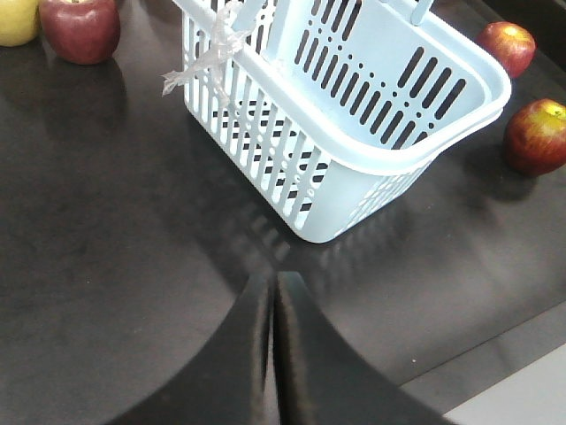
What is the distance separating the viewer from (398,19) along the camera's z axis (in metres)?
0.405

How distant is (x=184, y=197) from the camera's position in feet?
1.310

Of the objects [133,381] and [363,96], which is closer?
[133,381]

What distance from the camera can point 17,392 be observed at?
280 millimetres

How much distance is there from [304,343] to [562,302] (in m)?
0.428

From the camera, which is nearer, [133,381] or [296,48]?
[133,381]

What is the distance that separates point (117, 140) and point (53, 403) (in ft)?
0.771

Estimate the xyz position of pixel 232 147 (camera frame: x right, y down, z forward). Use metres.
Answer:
(-0.039, -0.042, 0.416)

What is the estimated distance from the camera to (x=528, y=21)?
0.733 m

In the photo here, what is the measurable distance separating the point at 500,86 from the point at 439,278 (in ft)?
0.570

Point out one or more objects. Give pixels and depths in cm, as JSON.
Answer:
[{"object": "basket", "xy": [264, 150], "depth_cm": 35.4}]

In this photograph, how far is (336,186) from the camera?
314mm

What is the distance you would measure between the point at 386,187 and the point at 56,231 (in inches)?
10.53

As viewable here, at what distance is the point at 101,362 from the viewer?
0.986 ft

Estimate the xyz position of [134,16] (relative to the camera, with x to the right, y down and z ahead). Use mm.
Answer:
(-174, -220, 556)

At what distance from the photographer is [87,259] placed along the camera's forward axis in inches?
13.57

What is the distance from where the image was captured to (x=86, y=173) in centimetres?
39.5

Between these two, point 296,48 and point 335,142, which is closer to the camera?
point 335,142
